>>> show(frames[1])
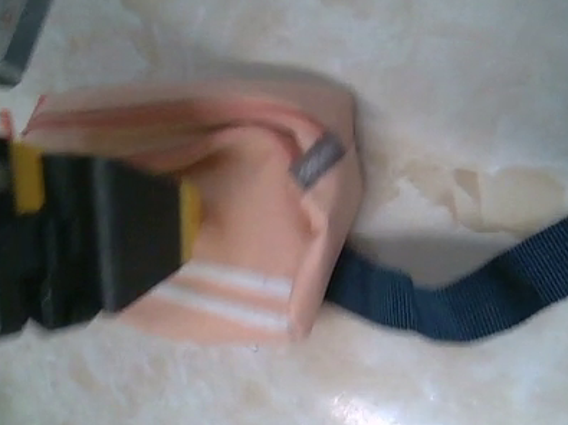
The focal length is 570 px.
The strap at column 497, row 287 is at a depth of 19 cm.
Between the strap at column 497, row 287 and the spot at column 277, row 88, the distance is 12 cm.
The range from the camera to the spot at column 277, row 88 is 24 cm.
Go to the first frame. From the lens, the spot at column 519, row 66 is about 20 cm away.
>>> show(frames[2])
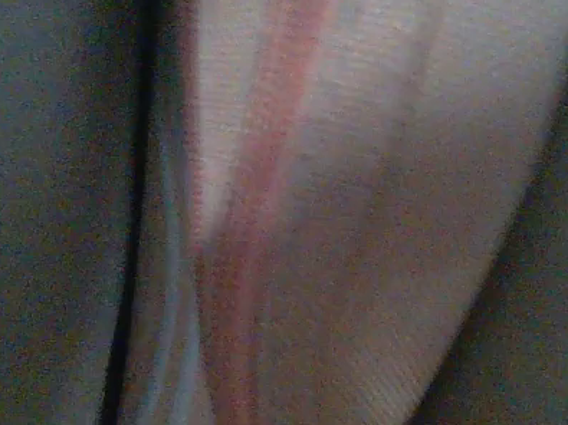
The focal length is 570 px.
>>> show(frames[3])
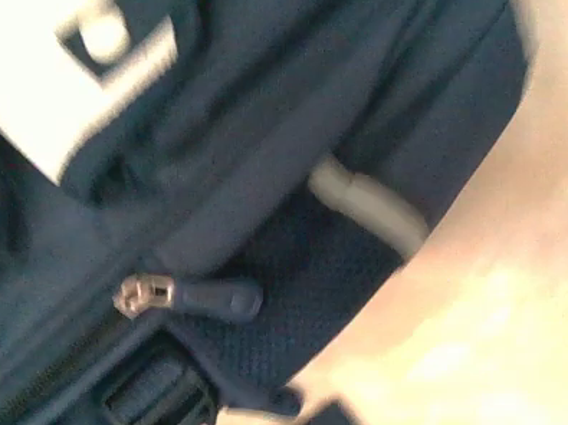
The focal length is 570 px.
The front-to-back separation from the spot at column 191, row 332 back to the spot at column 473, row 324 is 5 cm.
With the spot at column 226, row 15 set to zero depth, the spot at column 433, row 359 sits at 5 cm.
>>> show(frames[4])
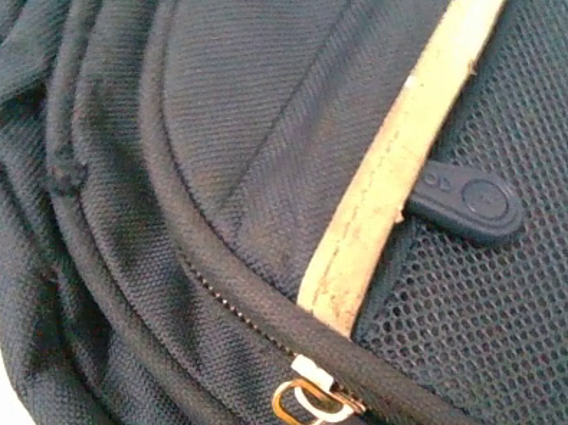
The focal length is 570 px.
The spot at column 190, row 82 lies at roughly 11 cm from the camera.
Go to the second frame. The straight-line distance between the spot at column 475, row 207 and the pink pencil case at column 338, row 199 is 2 cm.
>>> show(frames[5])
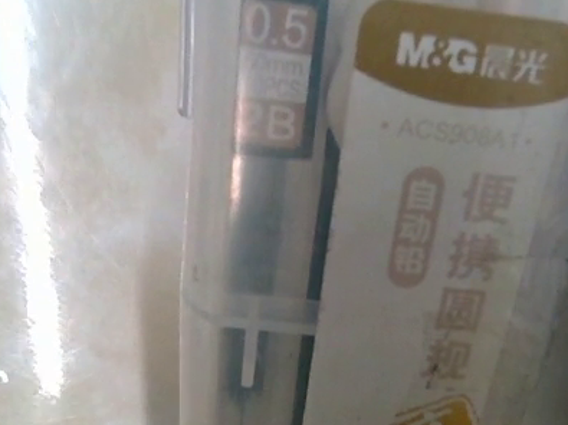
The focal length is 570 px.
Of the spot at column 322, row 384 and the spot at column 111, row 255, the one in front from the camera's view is the spot at column 322, row 384.
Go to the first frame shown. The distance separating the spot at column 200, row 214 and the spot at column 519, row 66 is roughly 14 cm.
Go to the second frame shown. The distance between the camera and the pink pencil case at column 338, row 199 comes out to 7 cm.
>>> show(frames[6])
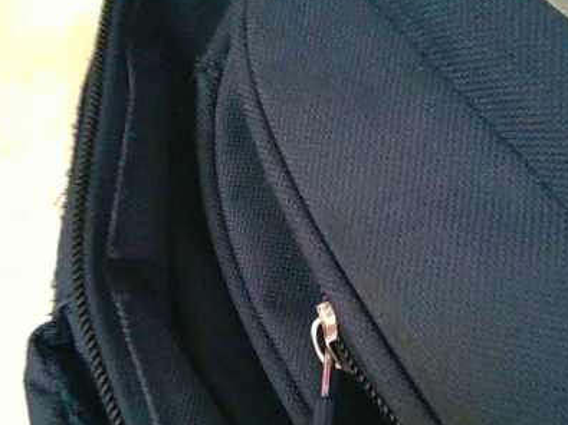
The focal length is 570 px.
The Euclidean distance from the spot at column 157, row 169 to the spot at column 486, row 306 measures 8 cm.
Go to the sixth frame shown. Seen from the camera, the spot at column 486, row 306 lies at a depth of 8 cm.
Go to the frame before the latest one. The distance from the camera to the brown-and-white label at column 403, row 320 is 6 cm.
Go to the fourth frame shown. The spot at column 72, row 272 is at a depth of 10 cm.
